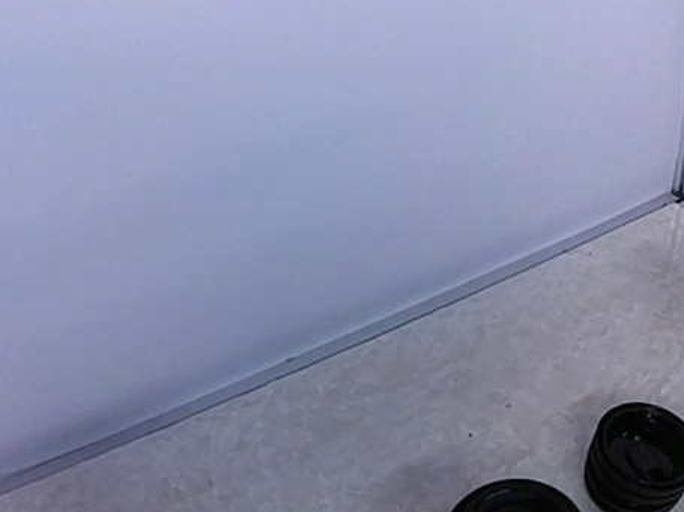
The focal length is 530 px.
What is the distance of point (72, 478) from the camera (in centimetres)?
50.3

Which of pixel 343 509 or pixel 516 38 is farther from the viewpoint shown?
pixel 516 38

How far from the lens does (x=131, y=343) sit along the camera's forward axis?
52.0 centimetres

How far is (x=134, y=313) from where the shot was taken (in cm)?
50.6

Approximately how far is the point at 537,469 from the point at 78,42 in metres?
0.524

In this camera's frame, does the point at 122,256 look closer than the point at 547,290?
Yes

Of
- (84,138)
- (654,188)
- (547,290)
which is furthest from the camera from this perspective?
(654,188)

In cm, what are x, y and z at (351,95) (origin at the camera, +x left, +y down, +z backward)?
(-0.7, -15.0, -48.1)

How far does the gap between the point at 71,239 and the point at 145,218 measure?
2.87 inches

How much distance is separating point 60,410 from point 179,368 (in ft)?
0.496

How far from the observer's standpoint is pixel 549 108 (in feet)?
1.866

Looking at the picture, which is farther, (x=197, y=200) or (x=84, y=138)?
(x=197, y=200)

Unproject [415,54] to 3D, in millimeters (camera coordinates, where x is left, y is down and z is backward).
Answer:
(-68, -194, -483)

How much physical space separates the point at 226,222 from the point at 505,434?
327 mm

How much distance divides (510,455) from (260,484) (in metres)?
0.231

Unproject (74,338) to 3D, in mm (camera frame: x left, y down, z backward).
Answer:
(275, 79, -492)

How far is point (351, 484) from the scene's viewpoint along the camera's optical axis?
44.3 centimetres

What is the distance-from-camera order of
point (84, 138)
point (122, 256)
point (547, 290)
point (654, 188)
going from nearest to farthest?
point (84, 138) < point (122, 256) < point (547, 290) < point (654, 188)

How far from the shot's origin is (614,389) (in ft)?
1.498

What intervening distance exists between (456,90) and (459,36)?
2.23 inches

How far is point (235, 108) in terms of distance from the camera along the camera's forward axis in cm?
44.9

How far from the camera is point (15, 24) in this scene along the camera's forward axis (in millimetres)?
343

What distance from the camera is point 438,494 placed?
1.360 ft
